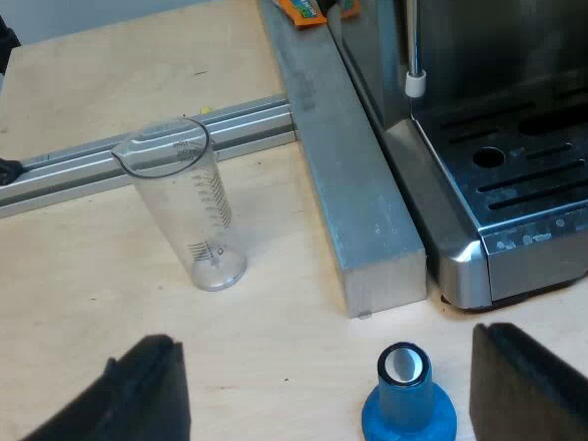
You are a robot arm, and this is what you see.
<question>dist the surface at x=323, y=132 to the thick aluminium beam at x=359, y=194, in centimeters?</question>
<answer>about 6.9 centimeters</answer>
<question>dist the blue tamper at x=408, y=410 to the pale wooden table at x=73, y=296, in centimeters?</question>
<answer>about 26.1 centimeters</answer>
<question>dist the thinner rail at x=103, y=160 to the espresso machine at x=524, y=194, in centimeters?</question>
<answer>about 31.8 centimeters</answer>
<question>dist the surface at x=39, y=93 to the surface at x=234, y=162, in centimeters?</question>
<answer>about 25.2 centimeters</answer>
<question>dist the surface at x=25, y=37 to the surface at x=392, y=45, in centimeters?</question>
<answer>about 104.9 centimeters</answer>
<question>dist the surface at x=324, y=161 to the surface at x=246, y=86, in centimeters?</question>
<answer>about 19.6 centimeters</answer>
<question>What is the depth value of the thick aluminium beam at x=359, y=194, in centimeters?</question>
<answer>about 38.5 centimeters</answer>
